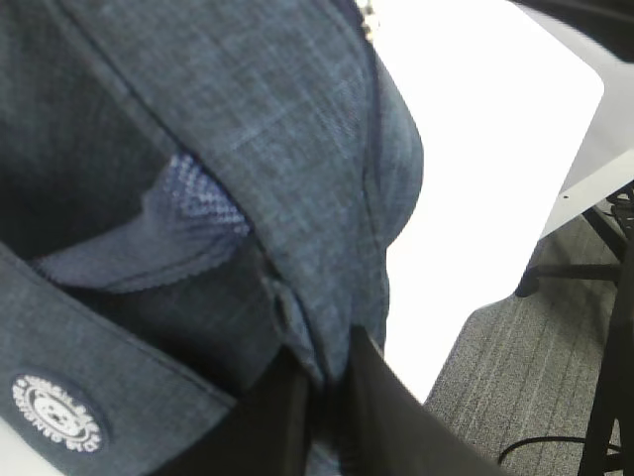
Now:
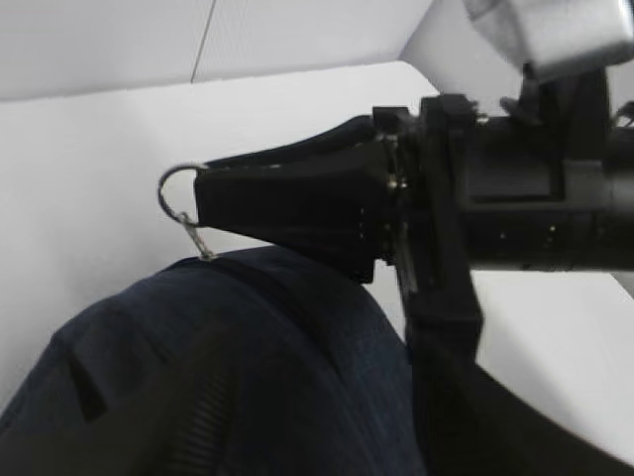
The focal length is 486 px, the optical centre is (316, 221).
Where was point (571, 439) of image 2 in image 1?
on the gripper
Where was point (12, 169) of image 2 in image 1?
out of view
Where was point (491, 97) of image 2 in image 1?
out of view
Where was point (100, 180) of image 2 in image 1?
out of view
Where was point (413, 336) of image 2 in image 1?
on the gripper
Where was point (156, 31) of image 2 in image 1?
out of view
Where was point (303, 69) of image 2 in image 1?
out of view
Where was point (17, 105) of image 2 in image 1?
out of view
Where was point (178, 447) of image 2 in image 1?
on the gripper
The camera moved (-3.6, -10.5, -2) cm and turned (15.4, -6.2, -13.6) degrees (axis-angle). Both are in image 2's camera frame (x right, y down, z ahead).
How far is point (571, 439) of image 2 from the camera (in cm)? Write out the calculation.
Same point in image 1: it moves with the camera, so can't triangulate
Depth ~ 7.3 cm
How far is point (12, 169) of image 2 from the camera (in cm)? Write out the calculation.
Same point in image 1: out of view, so can't triangulate
Depth ~ 39.5 cm
